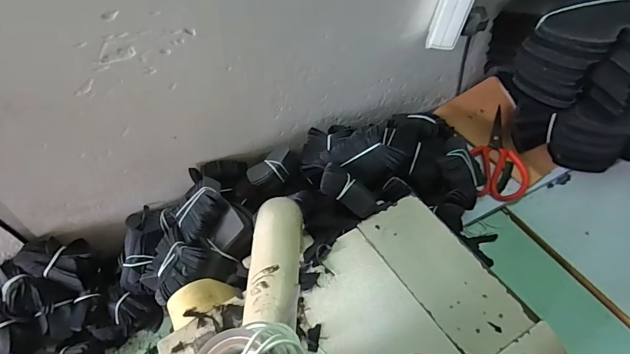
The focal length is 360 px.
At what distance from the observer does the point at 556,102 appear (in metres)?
0.60

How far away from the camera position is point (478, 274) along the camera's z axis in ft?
1.35

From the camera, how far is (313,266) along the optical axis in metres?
0.41

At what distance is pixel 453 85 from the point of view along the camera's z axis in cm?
69.8

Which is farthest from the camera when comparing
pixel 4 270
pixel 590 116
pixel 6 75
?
pixel 590 116

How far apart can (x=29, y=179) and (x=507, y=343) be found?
1.712ft

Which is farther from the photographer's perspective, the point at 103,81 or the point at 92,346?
the point at 92,346

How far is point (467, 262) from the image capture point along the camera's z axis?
422 mm

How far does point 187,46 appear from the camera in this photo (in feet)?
1.18

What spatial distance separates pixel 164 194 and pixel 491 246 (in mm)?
499

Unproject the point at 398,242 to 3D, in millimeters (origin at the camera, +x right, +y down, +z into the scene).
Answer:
(92, 75, 433)

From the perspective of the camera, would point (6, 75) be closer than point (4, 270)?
Yes

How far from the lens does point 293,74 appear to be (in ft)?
1.55

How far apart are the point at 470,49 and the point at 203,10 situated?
0.49 meters

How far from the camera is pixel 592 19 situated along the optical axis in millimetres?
546

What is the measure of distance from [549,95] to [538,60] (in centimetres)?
6.0

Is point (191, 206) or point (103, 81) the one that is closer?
point (103, 81)

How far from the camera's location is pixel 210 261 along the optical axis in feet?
1.39

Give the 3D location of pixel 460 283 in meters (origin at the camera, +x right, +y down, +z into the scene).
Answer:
(0.150, 0.112, 0.408)

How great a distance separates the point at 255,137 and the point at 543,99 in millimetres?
450

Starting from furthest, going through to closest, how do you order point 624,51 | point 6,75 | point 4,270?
point 624,51
point 4,270
point 6,75

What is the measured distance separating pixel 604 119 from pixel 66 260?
0.80 metres

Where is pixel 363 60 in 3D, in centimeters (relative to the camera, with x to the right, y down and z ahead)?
(6.6, -16.6, 52.5)
